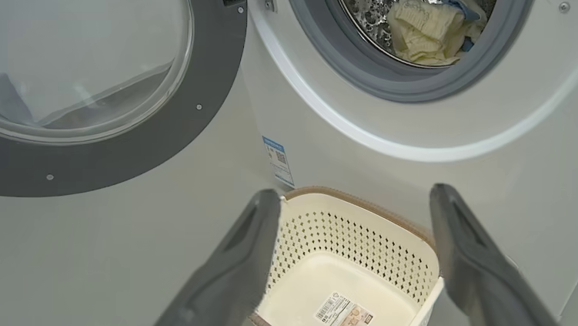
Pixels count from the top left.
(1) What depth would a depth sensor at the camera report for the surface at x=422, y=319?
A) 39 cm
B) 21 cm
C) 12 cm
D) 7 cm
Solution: A)
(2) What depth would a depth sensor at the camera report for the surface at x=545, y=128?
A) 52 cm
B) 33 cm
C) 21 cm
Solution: B)
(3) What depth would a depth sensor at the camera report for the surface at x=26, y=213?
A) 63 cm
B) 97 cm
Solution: B)
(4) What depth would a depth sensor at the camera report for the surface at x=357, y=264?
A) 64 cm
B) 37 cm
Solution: A)
